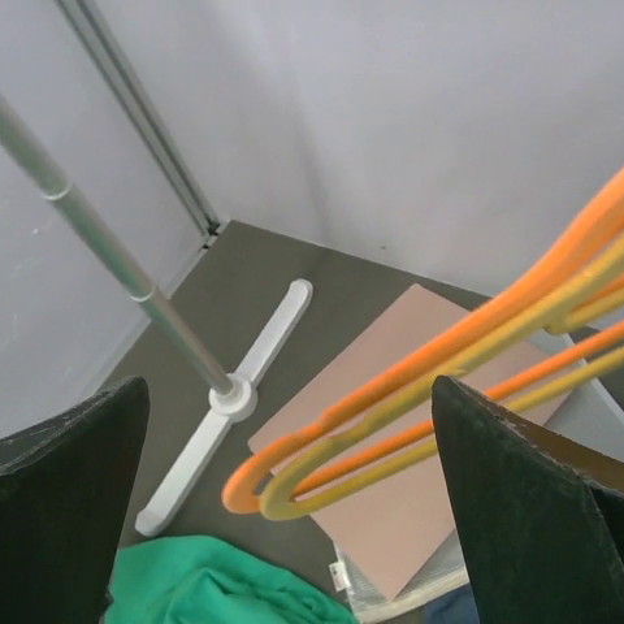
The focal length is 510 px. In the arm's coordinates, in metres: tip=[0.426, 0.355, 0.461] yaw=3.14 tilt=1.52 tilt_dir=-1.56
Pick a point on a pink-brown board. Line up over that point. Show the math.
Pink-brown board: pixel (389, 527)
Going straight down, the gripper lands at: (405, 601)
Offset right in the picture ≈ -0.007 m
Offset up in the picture ≈ 0.065 m
Picture right, in the arm's axes = (cos(yaw), sin(yaw)) = (cos(3.14), sin(3.14)) = (-1.000, 0.002)
Picture up, in the arm's axes = (-sin(yaw), cos(yaw)) = (-0.002, -1.000)
Move = offset right · picture right + offset up · picture up = -0.007 · (-1.000, 0.002) + 0.065 · (-0.002, -1.000) = (0.007, -0.065) m
New position = tip + move = (0.426, 0.355) + (0.007, -0.065) = (0.433, 0.290) m
Distance to move = √(0.007² + (-0.065)²) = 0.065 m
Lined up already (within 0.02 m)? 0.065 ≥ 0.02, so no
